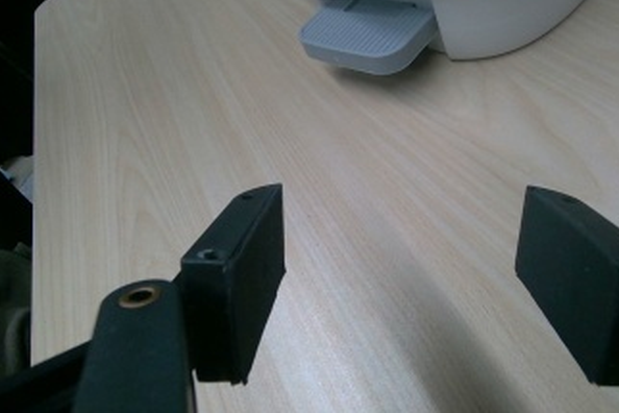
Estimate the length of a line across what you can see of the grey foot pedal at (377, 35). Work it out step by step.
Real size ≈ 7.0 cm
Endpoints: (298, 35), (435, 35)
Apparent size = 435 - 298 = 137 px
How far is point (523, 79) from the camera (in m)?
0.188
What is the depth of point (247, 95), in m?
0.251
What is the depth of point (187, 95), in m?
0.274
